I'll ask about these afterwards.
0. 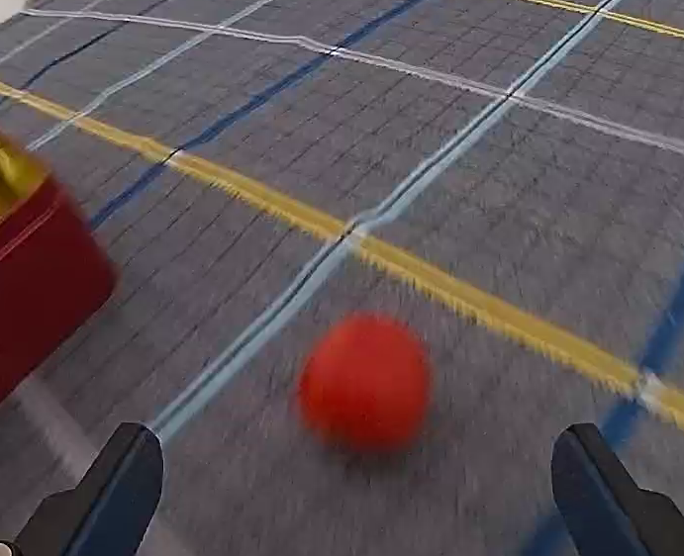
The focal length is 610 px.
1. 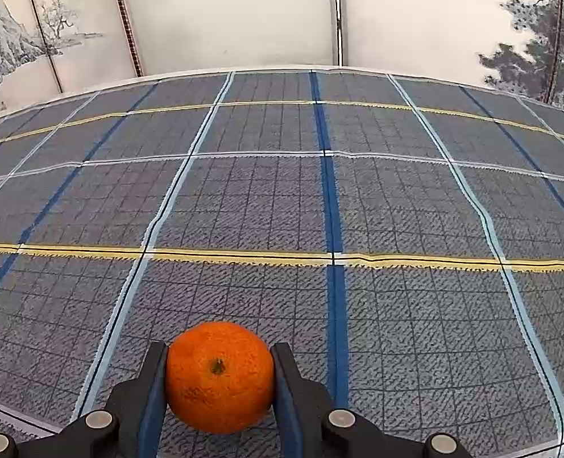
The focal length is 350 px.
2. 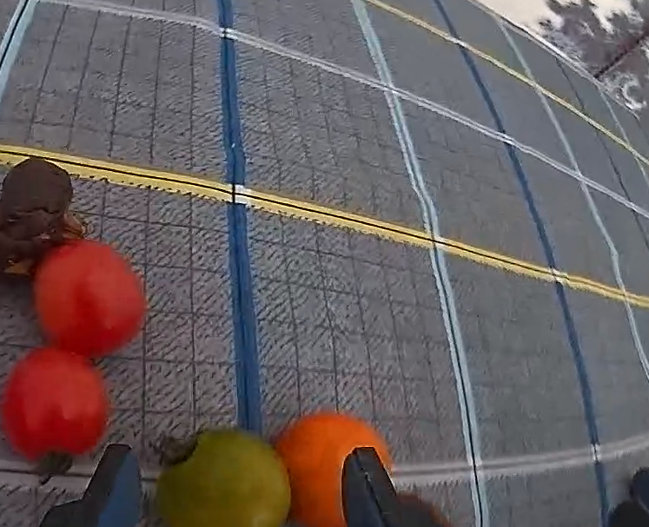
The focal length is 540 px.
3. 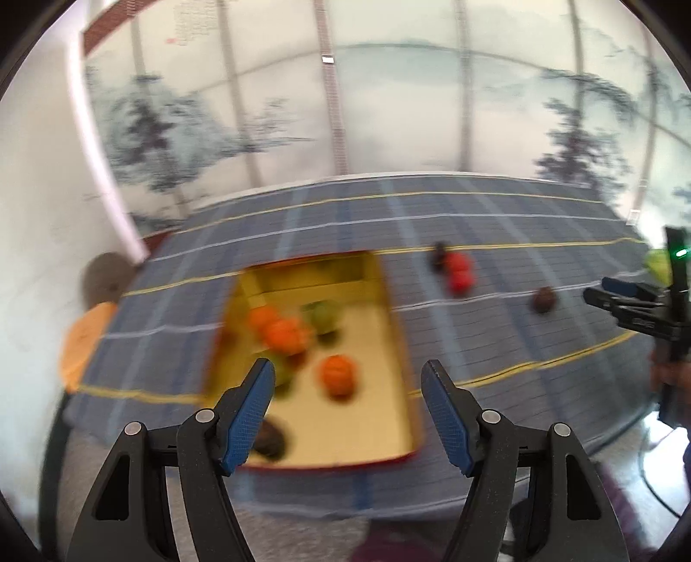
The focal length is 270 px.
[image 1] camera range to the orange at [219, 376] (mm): 94
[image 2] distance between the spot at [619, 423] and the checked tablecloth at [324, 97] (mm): 258
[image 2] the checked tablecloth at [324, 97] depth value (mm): 273
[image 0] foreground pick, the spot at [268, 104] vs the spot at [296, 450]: spot at [296, 450]
